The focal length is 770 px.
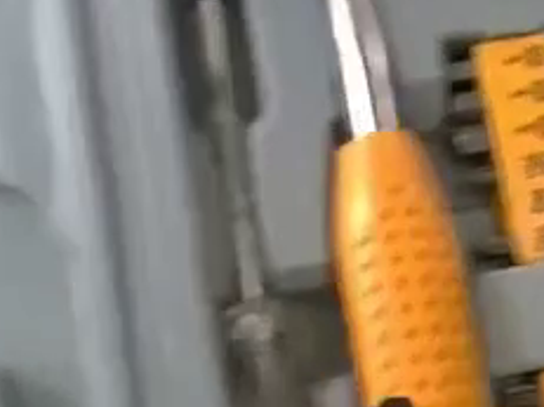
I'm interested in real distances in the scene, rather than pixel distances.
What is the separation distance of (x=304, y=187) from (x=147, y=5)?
5.2 cm

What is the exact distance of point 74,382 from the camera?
0.157 m

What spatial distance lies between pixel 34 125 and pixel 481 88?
9.3cm

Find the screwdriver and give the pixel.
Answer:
(413, 328)

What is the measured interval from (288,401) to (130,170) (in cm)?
5.8

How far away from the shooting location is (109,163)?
16.7cm

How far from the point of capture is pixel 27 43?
0.173m

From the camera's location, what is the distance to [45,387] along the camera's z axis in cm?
15.8

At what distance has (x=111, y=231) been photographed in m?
0.164

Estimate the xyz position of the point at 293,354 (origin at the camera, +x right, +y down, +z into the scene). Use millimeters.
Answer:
(5, 32, 160)

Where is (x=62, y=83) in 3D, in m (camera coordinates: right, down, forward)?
(-0.042, -0.024, 0.167)

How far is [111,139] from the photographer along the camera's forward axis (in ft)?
0.553

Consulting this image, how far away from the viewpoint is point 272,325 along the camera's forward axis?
16.1 centimetres

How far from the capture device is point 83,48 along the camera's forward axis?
6.67 inches

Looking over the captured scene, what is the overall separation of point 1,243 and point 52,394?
3.3 cm
